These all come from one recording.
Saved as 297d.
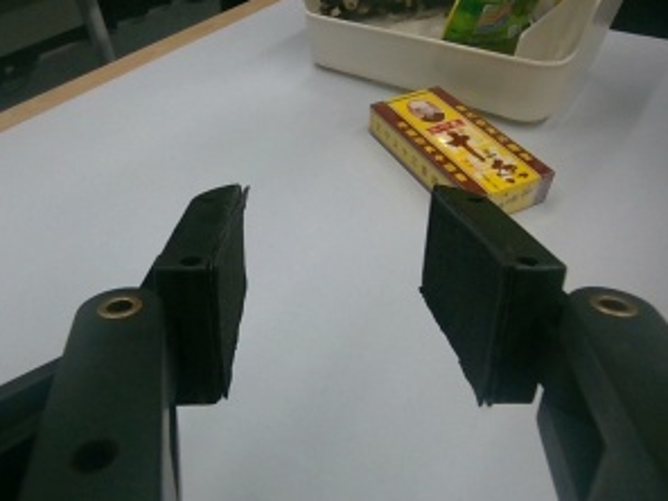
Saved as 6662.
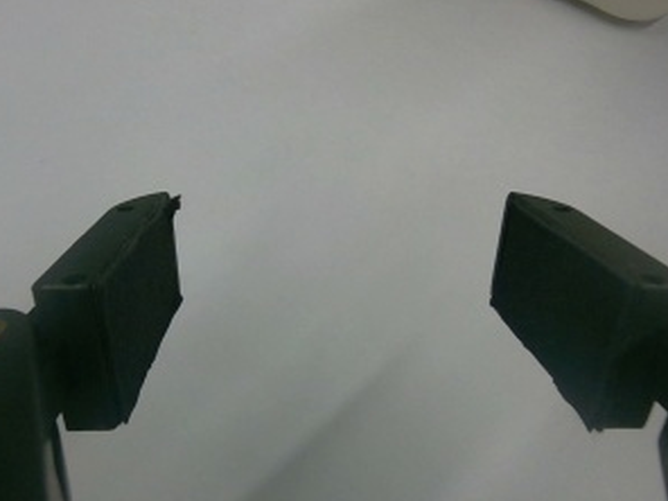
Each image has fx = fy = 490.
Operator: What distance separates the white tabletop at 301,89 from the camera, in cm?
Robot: Approx. 24.3 centimeters.
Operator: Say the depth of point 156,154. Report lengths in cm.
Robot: Approx. 21.2 centimeters.
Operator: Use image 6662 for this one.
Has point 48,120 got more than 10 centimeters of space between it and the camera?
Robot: Yes.
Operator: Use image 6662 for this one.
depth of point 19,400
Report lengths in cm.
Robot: Approx. 5.8 centimeters.
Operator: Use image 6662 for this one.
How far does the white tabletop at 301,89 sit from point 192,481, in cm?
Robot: Approx. 18.2 centimeters.
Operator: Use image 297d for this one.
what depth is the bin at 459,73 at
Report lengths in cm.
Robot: Approx. 36.4 centimeters.
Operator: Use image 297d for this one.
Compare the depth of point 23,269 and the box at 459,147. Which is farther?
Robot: The box at 459,147.
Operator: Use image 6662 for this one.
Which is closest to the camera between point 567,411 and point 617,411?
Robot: Point 617,411.
